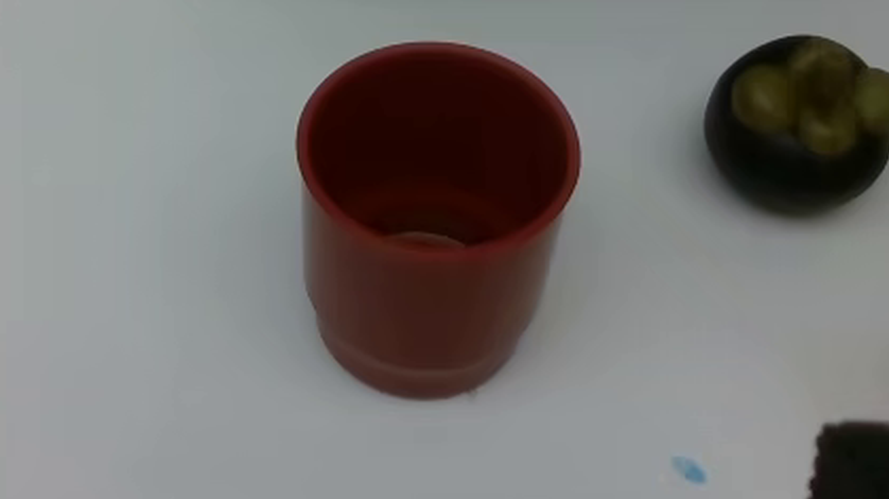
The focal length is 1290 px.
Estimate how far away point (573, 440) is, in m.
0.404
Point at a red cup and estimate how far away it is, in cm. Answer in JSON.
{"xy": [438, 149], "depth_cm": 41.8}
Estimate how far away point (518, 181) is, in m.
0.405
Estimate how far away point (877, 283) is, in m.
0.445
